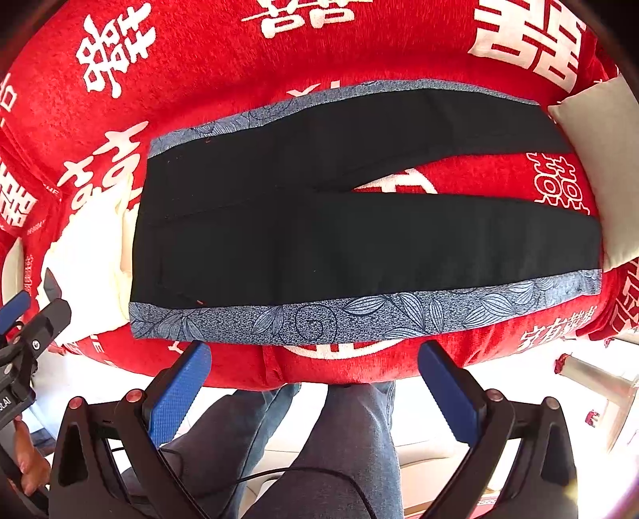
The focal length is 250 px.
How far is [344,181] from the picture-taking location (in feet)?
0.958

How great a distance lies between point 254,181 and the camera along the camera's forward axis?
314mm

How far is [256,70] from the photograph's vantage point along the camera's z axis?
301 millimetres

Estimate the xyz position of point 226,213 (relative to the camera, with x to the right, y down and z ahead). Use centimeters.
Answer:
(-12.2, -7.9, 31.0)

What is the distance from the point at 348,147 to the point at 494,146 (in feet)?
0.764

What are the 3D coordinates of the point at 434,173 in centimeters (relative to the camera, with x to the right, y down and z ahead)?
(15.6, -13.1, 28.0)

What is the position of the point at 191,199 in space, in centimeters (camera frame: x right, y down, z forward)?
(-18.6, -10.7, 32.0)

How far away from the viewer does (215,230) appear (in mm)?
308

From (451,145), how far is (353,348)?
0.312 meters

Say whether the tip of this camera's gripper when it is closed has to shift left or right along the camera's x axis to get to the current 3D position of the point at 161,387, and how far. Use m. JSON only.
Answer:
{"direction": "left", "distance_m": 0.061}

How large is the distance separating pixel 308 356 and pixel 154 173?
39.5cm

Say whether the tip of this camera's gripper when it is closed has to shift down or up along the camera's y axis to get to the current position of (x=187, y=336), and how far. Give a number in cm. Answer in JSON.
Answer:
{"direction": "down", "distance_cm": 5.4}

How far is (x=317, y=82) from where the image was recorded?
1.103 feet

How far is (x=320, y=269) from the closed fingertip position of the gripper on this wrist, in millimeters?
161

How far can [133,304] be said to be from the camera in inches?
11.63

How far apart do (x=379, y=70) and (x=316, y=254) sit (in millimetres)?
341

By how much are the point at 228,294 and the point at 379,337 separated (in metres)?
0.196

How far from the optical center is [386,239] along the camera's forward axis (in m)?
0.272

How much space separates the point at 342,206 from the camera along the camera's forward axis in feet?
0.907

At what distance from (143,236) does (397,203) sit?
0.374 metres

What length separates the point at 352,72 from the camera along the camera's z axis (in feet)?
1.032

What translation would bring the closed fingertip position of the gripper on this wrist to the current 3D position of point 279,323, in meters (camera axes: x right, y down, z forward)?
(-0.046, 0.027, 0.167)
